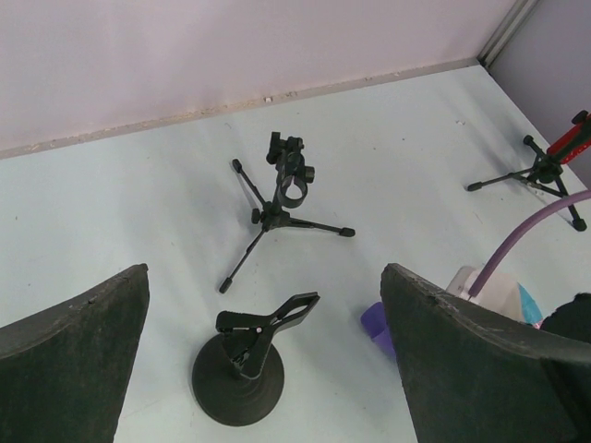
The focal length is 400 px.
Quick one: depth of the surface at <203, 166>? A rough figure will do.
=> Around 61 centimeters.
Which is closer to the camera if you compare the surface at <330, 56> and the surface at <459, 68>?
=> The surface at <330, 56>.
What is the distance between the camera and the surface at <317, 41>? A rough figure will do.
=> Around 66 centimeters.
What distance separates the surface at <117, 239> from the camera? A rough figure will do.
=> Around 53 centimeters.
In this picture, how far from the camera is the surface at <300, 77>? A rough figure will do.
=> Around 72 centimeters.
